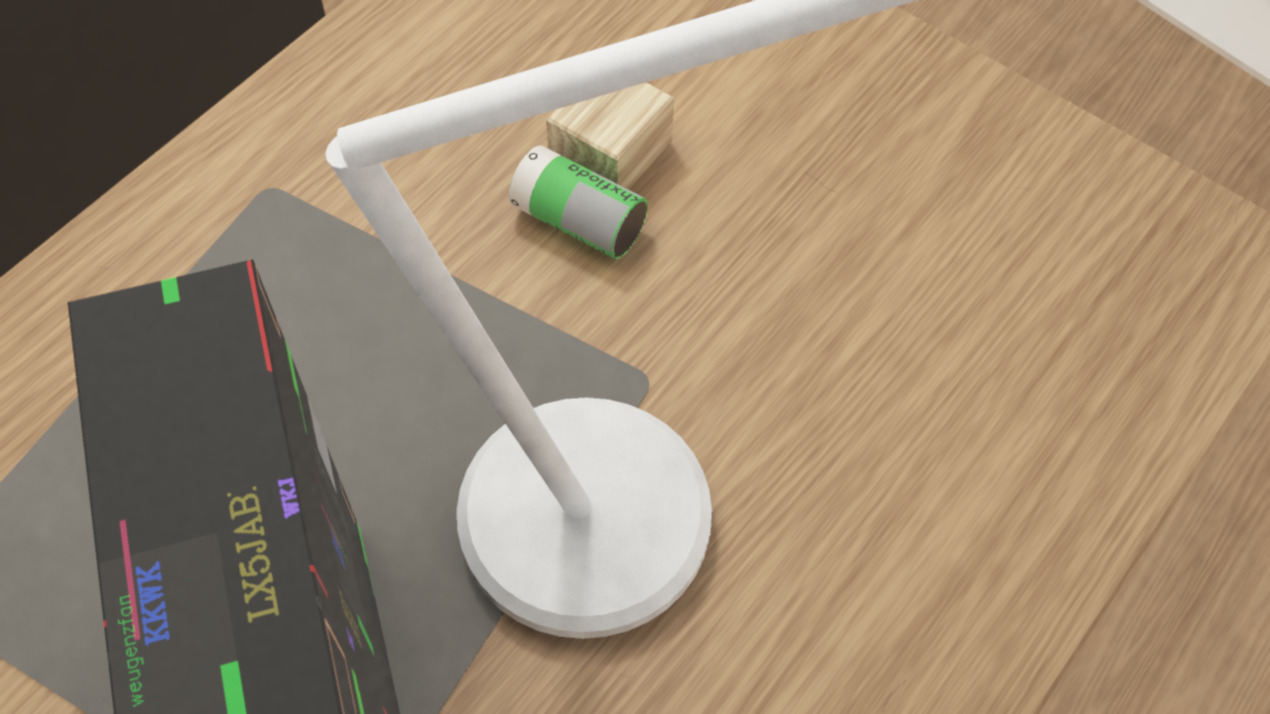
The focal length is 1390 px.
Find the distance between the battery located at (577, 201) and pixel (511, 452). Use a full sentence.
Going straight from the battery located at (577, 201) to pixel (511, 452) covers 13.2 cm.
the depth at the battery located at (577, 201)? Use a full sentence.
The image puts the battery located at (577, 201) at a depth of 66.9 cm.
Give an estimate of the distance between pixel (1070, 497) and pixel (233, 248). Use a full sentence.
Taking depth into account, pixel (1070, 497) and pixel (233, 248) are 41.6 cm apart.
